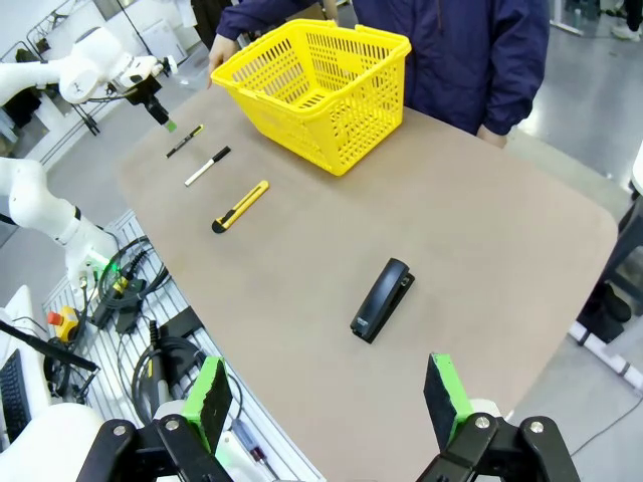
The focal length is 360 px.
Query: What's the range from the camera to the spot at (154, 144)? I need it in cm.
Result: 98.1
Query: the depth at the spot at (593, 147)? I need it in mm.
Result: 1594
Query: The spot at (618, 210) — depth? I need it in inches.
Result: 53.8
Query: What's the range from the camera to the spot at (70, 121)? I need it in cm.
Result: 354.9
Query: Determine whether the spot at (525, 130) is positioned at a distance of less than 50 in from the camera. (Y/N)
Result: N.
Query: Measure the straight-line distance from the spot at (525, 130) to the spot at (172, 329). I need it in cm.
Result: 200.6
